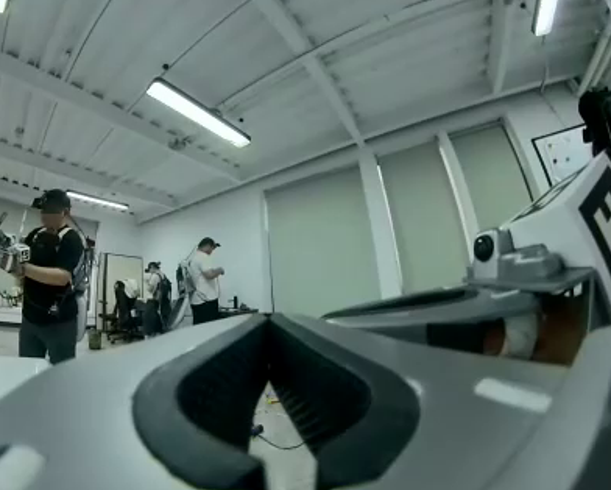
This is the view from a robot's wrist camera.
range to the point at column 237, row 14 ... 1.11 m.
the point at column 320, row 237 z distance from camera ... 3.09 m.
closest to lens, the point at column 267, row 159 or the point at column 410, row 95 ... The point at column 410, row 95.
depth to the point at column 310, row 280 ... 3.10 m.
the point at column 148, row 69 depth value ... 1.36 m.
